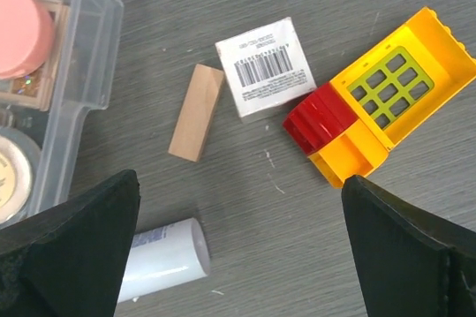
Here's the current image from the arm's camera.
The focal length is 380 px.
Query: If this photo were placed immediately to the right of another photo, would the pink compact be closer to the join than to this photo's outer edge?
Result: Yes.
Query: Which direction, left or right, is a sideways-moving arm going if it passes over the eyeshadow palette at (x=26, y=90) before the tan wooden block at (x=203, y=92)?
Result: Right.
Query: If this image were shown on a transparent display and viewed from its back, is the tan wooden block at (x=203, y=92) to the right or left of the eyeshadow palette?
Result: Left.
Query: Sliding the camera sideways to get the pink compact out of the shot quickest, which way should it move, left or right?
Result: Right.
